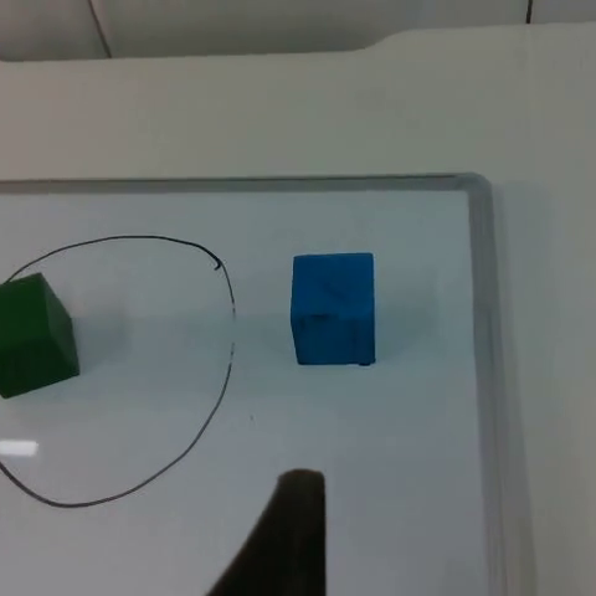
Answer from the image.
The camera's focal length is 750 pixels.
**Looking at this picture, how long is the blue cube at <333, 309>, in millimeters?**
68 millimeters

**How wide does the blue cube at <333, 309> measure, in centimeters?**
4.8 centimeters

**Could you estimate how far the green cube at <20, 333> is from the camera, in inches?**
17.6 inches

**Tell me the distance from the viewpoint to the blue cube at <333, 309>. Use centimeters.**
43.6 centimeters

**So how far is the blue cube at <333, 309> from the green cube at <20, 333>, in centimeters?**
18.4 centimeters

